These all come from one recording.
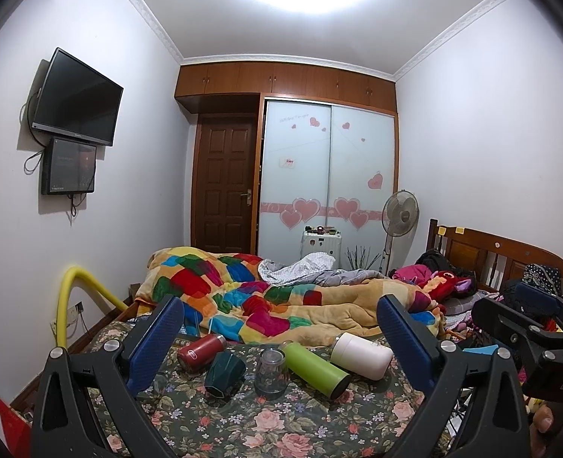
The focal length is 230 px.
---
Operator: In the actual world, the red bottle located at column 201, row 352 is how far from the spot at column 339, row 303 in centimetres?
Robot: Looks like 63.0 cm.
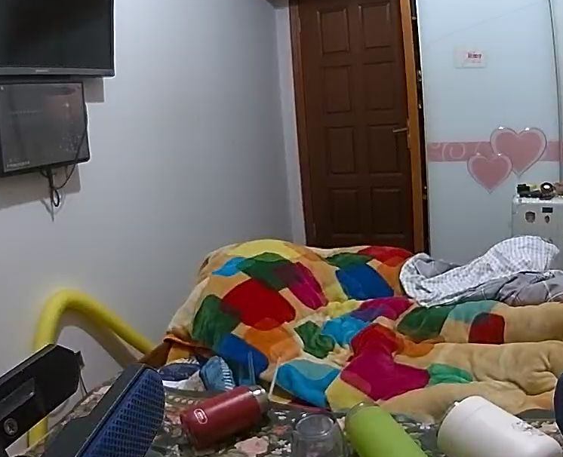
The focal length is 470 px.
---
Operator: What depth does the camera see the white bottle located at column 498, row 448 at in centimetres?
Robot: About 39.5 cm.
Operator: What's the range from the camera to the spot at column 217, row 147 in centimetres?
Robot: It's 245.3 cm away.
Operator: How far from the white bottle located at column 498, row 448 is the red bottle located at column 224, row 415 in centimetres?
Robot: Somewhere around 35.3 cm.
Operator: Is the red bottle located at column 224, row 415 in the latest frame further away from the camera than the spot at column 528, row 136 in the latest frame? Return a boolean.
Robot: false
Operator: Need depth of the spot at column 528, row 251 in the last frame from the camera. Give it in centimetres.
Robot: The camera is 116.1 cm from the spot at column 528, row 251 in the last frame.
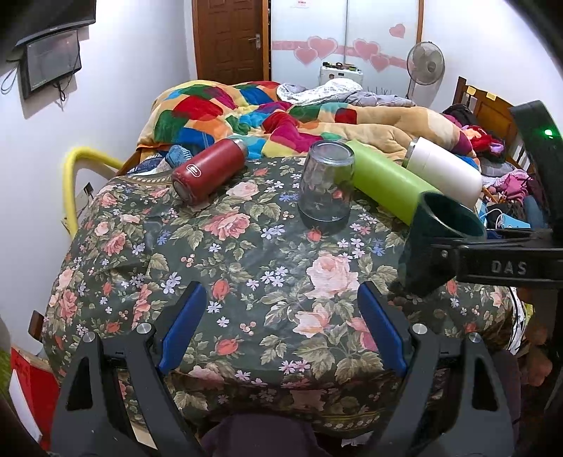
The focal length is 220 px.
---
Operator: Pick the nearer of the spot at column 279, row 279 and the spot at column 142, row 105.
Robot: The closer one is the spot at column 279, row 279.
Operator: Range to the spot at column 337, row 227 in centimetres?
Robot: Estimated at 26.0 cm.
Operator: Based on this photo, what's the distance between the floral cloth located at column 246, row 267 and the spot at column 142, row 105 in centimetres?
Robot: Roughly 184.2 cm in a straight line.
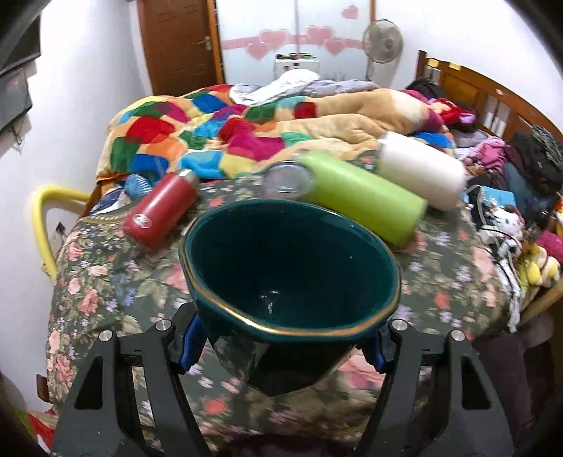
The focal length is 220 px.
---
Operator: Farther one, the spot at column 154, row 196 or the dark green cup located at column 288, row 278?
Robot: The spot at column 154, row 196, I'd say.
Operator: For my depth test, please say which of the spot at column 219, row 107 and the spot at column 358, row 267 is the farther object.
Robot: The spot at column 219, row 107 is deeper.
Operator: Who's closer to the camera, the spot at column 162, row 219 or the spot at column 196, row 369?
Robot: The spot at column 196, row 369 sits closer.
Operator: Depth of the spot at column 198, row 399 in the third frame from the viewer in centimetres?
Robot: Somewhere near 17.9 cm.
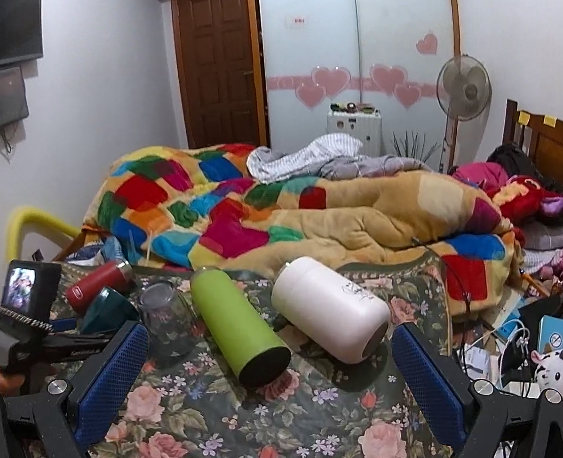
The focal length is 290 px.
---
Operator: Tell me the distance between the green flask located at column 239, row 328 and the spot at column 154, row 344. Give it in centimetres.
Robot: About 13.3 cm apart.
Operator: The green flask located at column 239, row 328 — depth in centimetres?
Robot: It's 29.8 cm away.
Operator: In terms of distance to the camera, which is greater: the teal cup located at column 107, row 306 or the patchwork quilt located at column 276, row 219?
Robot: It would be the patchwork quilt.
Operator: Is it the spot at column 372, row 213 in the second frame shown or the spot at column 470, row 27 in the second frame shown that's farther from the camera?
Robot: The spot at column 372, row 213 in the second frame shown.
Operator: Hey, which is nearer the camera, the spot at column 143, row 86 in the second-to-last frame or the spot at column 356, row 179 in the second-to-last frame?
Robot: The spot at column 356, row 179 in the second-to-last frame is nearer the lens.
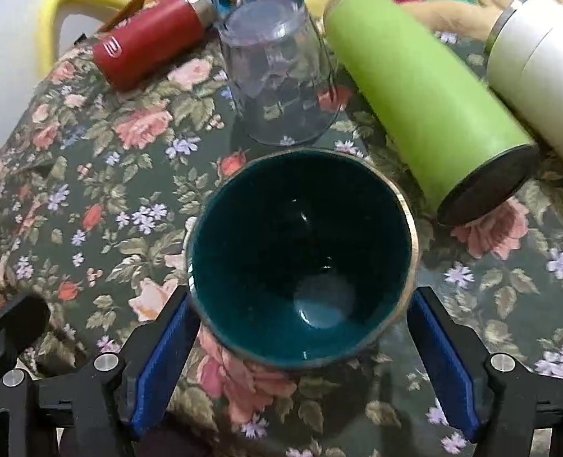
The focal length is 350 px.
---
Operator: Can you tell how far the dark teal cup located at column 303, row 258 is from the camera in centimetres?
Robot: Approximately 15.5 cm.
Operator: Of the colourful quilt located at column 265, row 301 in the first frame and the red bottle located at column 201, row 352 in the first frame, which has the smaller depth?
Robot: Should be the red bottle.
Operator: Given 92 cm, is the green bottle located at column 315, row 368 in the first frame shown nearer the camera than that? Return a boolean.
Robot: true
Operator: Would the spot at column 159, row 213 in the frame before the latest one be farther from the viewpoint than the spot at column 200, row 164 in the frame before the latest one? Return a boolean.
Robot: false
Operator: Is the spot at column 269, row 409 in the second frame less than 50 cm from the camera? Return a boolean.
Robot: false
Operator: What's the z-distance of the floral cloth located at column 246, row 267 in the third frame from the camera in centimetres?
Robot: Around 22.6 cm.
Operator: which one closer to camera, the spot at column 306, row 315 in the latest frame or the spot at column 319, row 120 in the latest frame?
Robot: That's the spot at column 306, row 315 in the latest frame.
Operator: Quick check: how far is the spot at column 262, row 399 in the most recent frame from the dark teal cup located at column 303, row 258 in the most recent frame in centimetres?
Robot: 7.8 cm or so.
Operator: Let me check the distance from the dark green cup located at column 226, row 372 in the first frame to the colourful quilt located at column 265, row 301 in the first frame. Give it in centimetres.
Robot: approx 53.9 cm
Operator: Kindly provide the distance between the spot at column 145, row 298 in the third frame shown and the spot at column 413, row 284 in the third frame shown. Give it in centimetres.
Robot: Around 26.8 cm, point to point.
